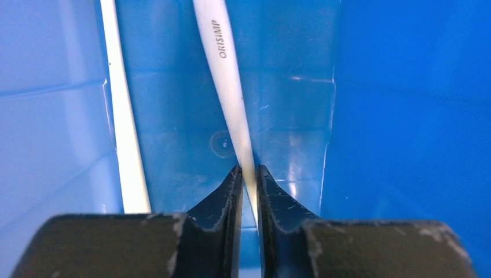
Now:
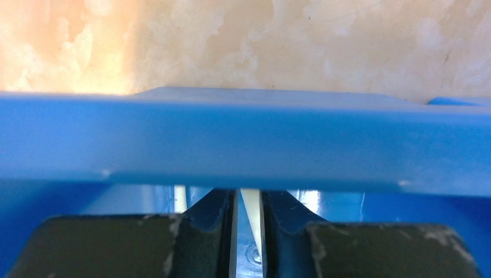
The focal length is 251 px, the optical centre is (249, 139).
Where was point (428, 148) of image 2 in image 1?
out of view
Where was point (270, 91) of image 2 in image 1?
out of view
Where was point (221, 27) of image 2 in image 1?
out of view
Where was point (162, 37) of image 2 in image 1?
out of view
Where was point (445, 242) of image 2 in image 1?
on the gripper
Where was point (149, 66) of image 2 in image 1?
out of view
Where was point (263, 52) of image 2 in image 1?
out of view
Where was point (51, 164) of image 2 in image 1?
out of view
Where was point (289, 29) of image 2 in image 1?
out of view
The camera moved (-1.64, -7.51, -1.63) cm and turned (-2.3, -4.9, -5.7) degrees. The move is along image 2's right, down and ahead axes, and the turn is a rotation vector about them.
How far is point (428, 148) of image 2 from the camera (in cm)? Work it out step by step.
Match in image 1: out of view, so can't triangulate
Estimated depth ≈ 5.8 cm
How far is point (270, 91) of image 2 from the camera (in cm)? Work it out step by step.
Match in image 1: out of view, so can't triangulate
Estimated depth ≈ 12.5 cm
